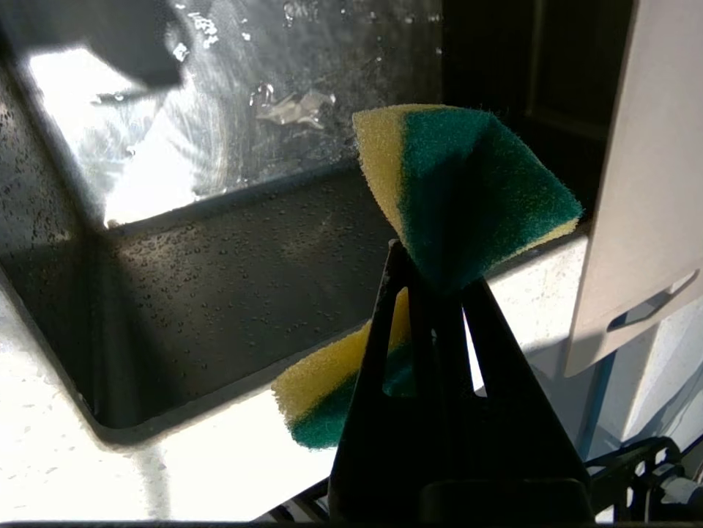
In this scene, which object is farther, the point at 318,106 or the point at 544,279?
the point at 318,106

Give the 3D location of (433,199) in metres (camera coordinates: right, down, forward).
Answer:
(0.018, -0.014, 0.105)

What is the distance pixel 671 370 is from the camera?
574mm

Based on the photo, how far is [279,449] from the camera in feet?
0.921

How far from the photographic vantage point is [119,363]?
0.275 meters

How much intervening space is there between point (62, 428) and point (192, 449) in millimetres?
62

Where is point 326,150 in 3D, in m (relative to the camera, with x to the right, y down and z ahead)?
(-0.023, -0.109, 0.461)

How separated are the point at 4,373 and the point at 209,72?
272 millimetres

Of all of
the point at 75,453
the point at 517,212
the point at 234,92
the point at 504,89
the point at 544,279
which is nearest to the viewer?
the point at 517,212

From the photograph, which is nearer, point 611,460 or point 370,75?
point 370,75

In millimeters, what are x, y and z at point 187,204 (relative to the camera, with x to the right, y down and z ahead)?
(-140, -51, 417)

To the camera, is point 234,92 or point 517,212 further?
point 234,92

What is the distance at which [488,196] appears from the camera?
102 mm

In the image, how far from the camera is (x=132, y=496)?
24.4 cm

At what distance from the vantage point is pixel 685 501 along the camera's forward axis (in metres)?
0.552

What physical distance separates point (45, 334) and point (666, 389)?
0.688 meters

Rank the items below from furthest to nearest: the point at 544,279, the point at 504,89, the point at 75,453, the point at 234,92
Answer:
1. the point at 504,89
2. the point at 234,92
3. the point at 544,279
4. the point at 75,453

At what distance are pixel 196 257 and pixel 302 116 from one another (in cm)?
16.1

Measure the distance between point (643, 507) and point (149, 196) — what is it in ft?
2.217

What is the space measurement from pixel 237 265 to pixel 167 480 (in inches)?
6.20

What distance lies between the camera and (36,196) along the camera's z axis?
27.5cm

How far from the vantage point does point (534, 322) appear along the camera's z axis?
35.8cm

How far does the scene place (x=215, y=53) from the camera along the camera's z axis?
0.380 m
